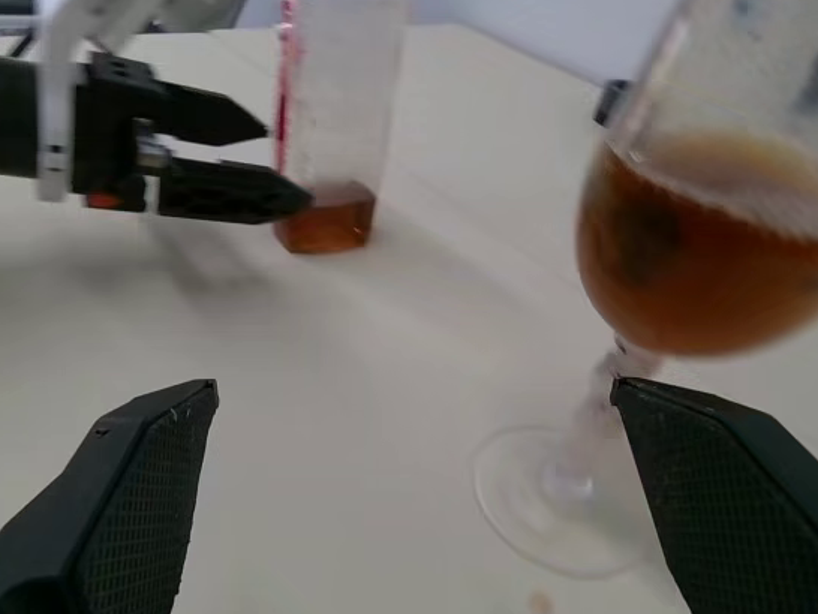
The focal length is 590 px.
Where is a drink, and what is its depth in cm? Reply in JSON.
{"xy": [336, 226], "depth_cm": 33.3}
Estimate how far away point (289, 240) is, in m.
0.326
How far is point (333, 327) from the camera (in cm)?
29.0
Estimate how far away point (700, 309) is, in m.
0.139
